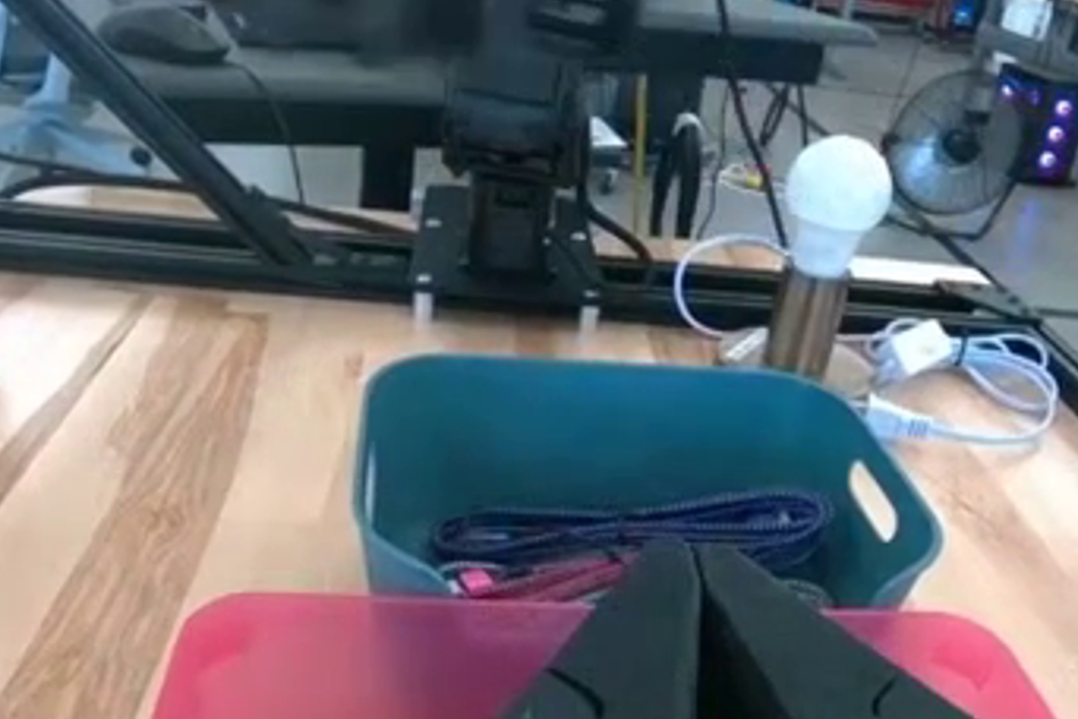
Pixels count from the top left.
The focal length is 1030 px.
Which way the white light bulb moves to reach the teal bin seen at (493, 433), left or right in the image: left.
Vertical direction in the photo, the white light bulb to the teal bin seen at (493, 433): down.
